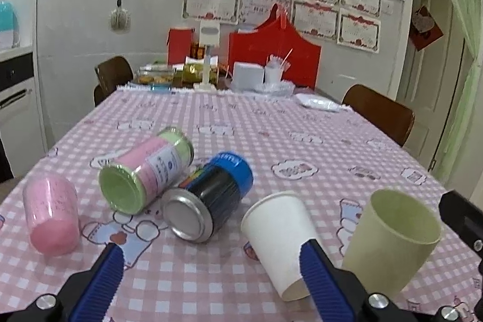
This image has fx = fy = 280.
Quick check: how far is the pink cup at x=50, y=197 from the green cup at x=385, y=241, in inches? 12.3 in
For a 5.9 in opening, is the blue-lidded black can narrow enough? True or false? true
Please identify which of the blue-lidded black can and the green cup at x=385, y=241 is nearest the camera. the green cup
